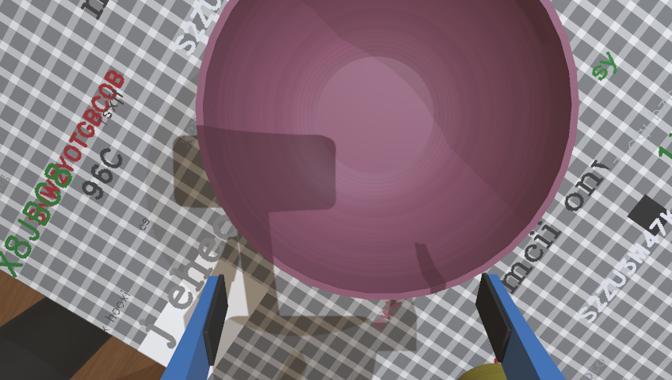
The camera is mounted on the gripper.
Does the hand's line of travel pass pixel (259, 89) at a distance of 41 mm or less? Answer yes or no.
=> no
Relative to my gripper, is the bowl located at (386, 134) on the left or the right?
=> right
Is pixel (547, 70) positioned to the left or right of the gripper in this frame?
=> right
